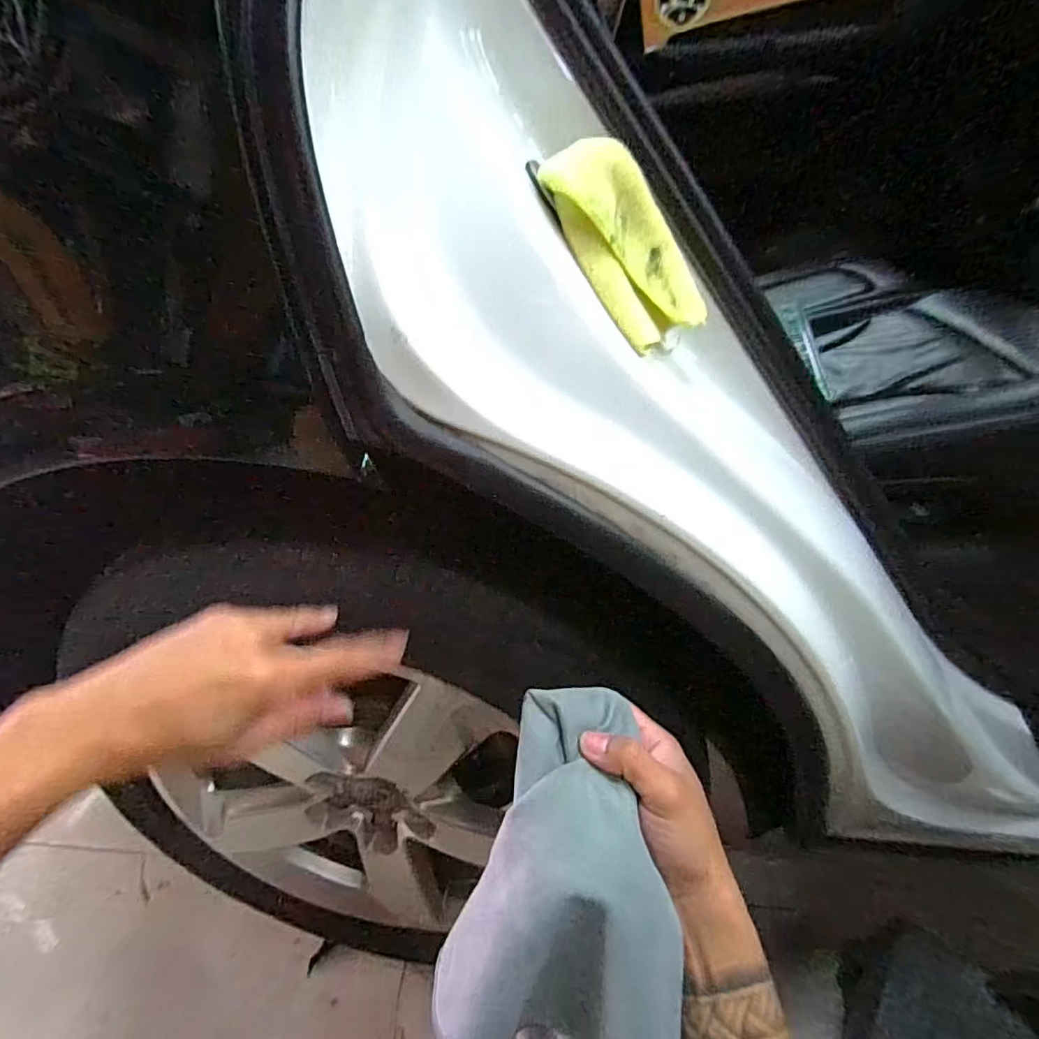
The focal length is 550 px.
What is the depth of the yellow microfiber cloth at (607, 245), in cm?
34.1
